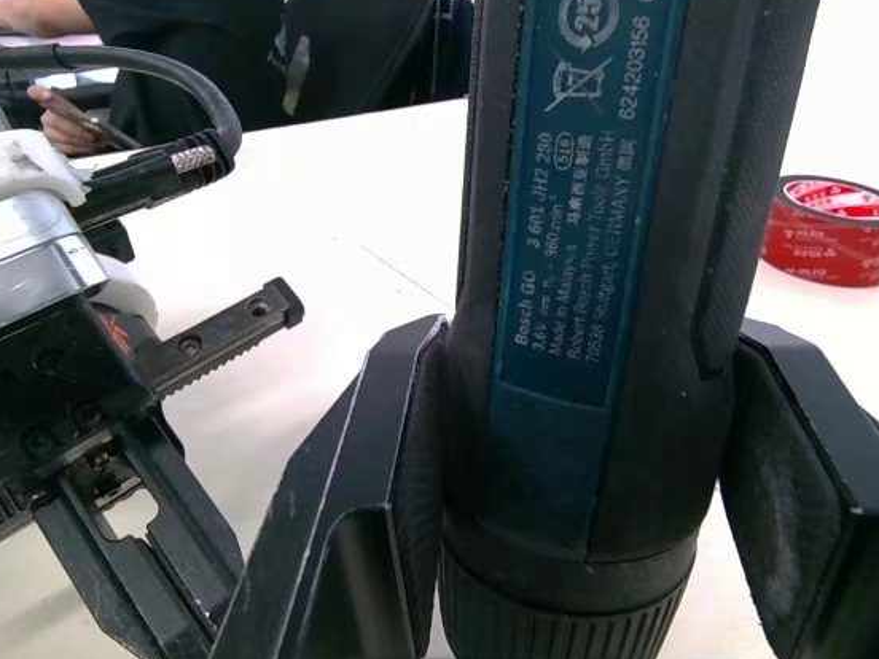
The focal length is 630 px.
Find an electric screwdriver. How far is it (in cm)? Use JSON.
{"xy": [637, 66], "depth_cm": 5.8}
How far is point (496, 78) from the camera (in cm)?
6.3
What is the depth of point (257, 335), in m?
0.170
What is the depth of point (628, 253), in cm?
6.2
